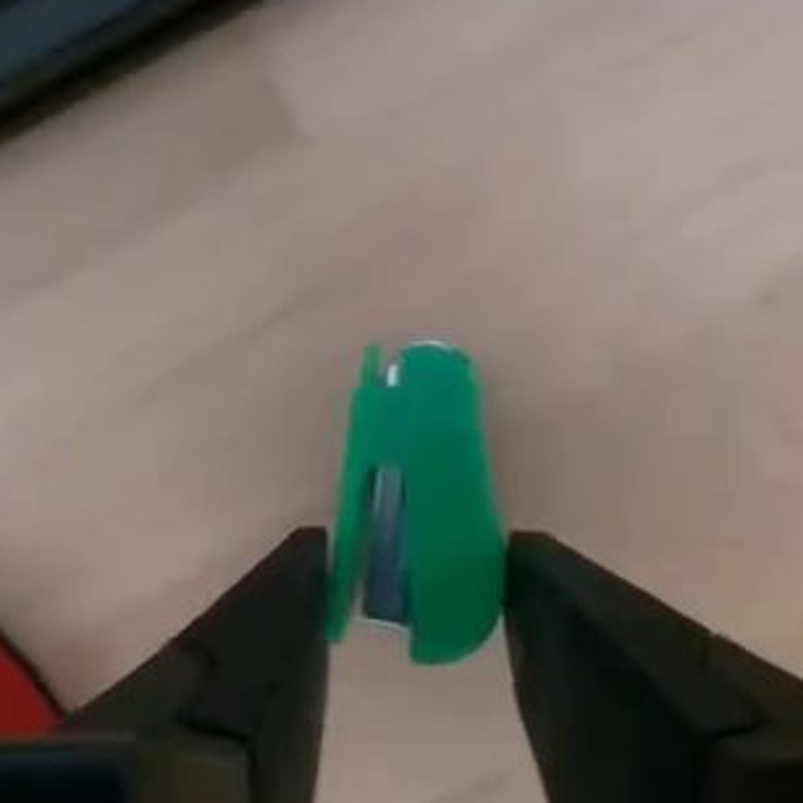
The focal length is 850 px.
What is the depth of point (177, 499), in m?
0.116
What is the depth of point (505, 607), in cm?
10.4
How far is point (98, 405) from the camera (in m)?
0.114
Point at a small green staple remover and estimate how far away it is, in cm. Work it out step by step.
Location: (418, 481)
Edge pixels: (338, 500), (496, 505)
Span in pixels = √((496 - 338)² + (505 - 500)²) = 158 px
Actual span ≈ 1.9 cm
Distance from the camera = focal length × actual span / span in pixels = 850 × 1.9 / 158 = 10.2 cm
